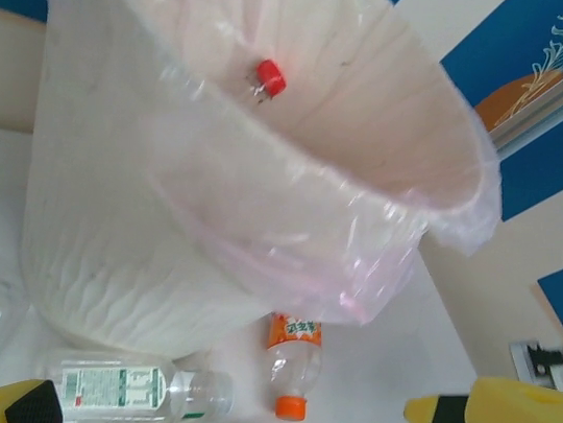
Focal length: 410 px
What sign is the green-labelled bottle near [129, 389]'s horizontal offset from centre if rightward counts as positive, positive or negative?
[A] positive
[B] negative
B
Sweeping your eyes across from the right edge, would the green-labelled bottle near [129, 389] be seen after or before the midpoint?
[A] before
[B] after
B
